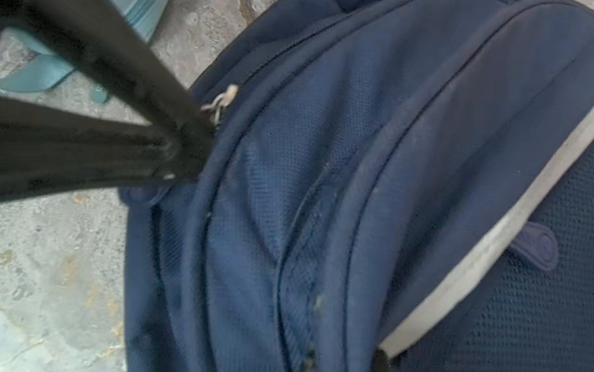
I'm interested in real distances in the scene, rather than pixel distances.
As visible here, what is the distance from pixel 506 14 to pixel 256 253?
0.420 feet

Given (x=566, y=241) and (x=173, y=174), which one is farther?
(x=566, y=241)

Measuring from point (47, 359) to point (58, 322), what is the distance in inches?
0.64

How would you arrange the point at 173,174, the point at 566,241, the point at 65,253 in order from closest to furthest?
the point at 173,174, the point at 566,241, the point at 65,253

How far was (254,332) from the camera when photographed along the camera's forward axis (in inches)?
4.84

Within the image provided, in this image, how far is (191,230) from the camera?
137 mm

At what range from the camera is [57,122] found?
125 millimetres

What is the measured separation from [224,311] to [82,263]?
157mm

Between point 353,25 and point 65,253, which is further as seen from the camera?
point 65,253

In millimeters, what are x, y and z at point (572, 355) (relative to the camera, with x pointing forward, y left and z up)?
(146, -94, -53)

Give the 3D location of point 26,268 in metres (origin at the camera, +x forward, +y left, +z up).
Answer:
(0.254, 0.143, -0.039)

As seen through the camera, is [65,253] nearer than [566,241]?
No

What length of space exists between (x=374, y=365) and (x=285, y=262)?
4.0 centimetres

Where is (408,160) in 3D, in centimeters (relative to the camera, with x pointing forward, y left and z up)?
(10.9, -2.9, 0.7)

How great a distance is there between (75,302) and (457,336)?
0.655 ft

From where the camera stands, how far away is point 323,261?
0.311 feet

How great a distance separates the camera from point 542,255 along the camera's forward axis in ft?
0.493

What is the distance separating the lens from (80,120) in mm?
128

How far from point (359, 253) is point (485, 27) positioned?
10.7 cm

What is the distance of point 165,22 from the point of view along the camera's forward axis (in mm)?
302

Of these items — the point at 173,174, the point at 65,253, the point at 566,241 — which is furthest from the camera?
the point at 65,253

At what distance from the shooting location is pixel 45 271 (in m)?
0.254

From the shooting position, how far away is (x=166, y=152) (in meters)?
0.126
